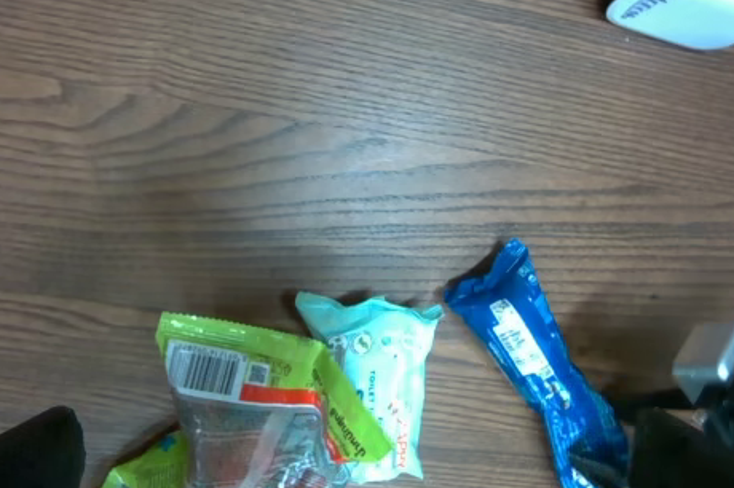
Question: What distance along the pointing axis separates the jaws from the green packet at (280, 428)? Use centimetres. Round it. Return JSON.
Answer: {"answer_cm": 13}

Question: Horizontal alignment with the green packet at (280, 428) requires moving which way, left or right? Return JSON.
Answer: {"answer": "left"}

Question: State whether the barcode at (206, 370) appears left or right of the gripper. Return JSON.
Answer: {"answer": "left"}

